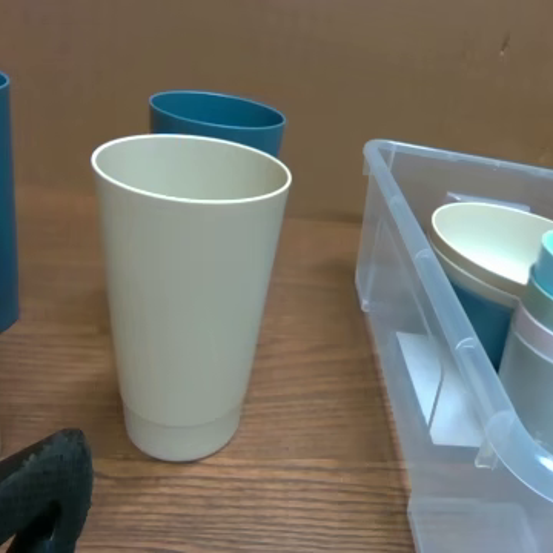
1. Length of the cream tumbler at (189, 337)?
0.176 metres.
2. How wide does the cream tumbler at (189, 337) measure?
0.074 metres.
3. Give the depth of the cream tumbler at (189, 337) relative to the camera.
0.234 metres.
